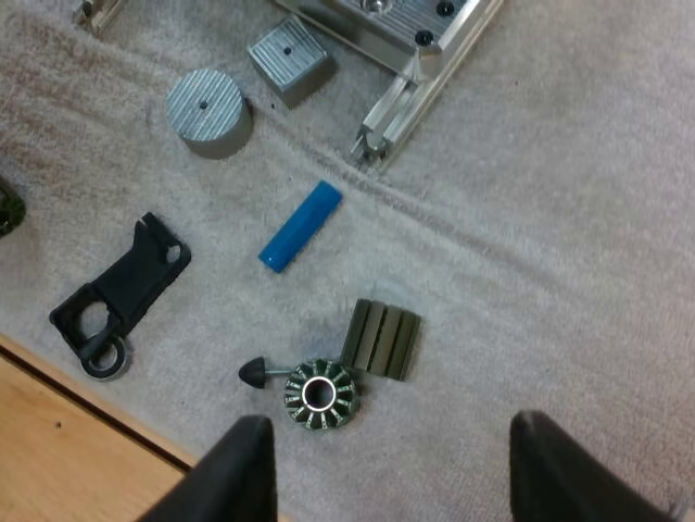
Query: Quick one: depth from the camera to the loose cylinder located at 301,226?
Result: 42 cm
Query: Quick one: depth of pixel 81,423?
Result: 42 cm
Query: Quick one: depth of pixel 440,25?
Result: 39 cm
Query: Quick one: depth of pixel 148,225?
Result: 42 cm
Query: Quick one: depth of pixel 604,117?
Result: 43 cm
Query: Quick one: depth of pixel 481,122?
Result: 43 cm
